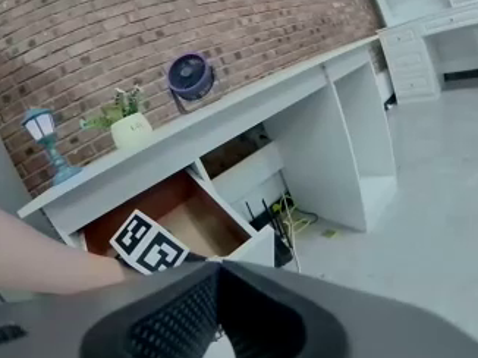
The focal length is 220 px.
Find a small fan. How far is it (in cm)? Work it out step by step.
Position in the image: (192, 78)
Edge pixels: (172, 94), (207, 62)
Apparent size = √((207 - 172)² + (94 - 62)²) = 47 px
Physical size ≈ 15.3 cm
Depth = focal length · physical size / apparent size = 220 · 15.3 / 47 = 71.6 cm
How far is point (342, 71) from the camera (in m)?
0.683
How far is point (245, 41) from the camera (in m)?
1.160
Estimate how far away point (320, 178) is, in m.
0.920
